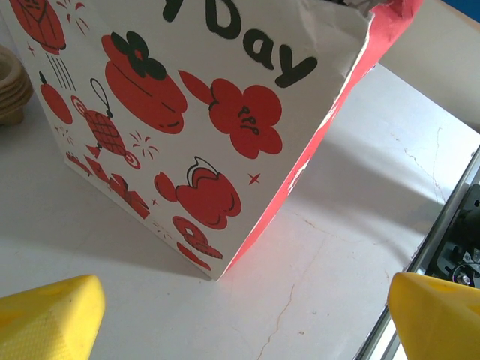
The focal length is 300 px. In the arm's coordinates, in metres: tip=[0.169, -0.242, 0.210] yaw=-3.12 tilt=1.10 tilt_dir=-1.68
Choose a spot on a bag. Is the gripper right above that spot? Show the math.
Bag: pixel (193, 109)
Going straight down, the gripper lands at: (186, 356)
Gap right in the image ≈ -0.024 m, ignoring height (the point only appears right of the landing spot because of the viewpoint)
Gap up in the image ≈ 0.086 m
Image right, in the arm's axes = (cos(yaw), sin(yaw)) = (cos(-3.12), sin(-3.12)) = (-1.000, -0.022)
Image up, in the arm's axes = (-sin(yaw), cos(yaw)) = (0.022, -1.000)
Move = gap right × image right + gap up × image up = -0.024 × (-1.000, -0.022) + 0.086 × (0.022, -1.000) = (0.026, -0.085) m
New position = tip + move = (0.169, -0.242) + (0.026, -0.085) = (0.195, -0.327) m
Distance to move = √(0.026² + (-0.085)²) = 0.089 m
Lined up (within 0.02 m)? 0.089 ≥ 0.02, so no
